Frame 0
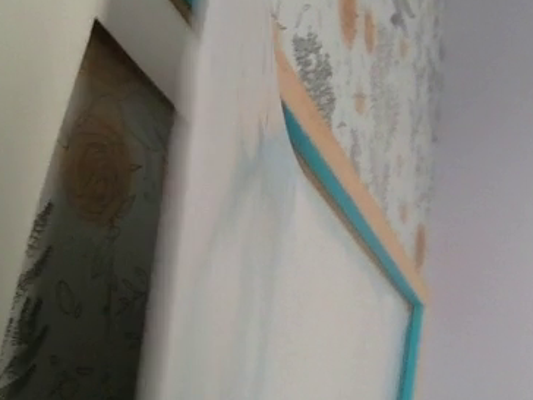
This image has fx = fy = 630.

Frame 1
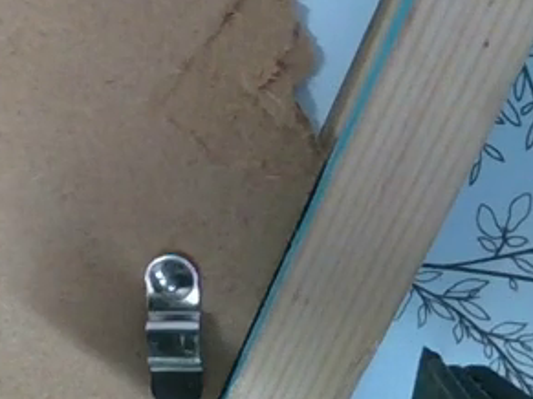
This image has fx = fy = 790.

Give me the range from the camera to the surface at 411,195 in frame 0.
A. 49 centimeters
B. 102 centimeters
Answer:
A
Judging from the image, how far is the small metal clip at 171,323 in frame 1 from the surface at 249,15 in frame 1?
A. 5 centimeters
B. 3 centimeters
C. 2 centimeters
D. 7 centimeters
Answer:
A
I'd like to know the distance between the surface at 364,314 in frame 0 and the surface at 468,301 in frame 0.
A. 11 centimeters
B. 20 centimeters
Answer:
B
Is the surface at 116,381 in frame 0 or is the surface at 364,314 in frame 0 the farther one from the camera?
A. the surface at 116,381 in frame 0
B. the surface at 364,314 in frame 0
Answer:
B
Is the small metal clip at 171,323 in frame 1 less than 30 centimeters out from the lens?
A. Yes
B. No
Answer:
A
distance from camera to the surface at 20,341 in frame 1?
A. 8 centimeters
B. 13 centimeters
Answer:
B
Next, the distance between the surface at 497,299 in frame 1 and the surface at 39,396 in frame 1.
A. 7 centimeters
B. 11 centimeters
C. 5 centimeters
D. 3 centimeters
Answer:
A
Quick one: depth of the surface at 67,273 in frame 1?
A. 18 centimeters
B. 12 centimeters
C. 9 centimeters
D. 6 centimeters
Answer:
B
